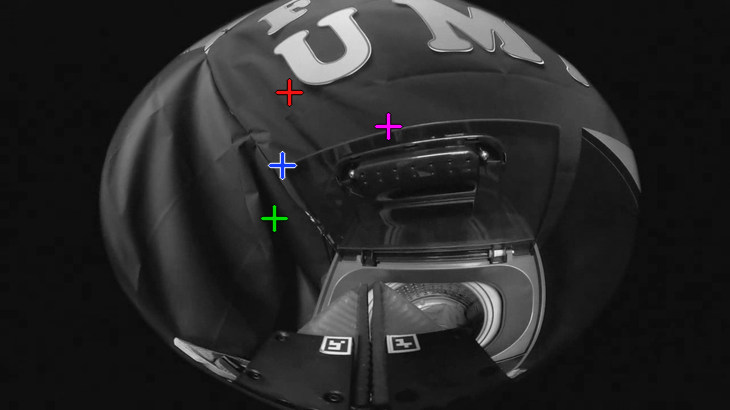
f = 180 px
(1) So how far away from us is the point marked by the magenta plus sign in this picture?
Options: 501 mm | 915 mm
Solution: 501 mm
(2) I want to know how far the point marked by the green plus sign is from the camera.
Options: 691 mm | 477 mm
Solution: 691 mm
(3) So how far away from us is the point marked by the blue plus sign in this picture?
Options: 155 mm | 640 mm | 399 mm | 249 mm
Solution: 640 mm
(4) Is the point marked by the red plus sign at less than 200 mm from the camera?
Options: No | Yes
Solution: No
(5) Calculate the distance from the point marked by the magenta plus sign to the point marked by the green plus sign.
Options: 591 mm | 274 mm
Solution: 591 mm
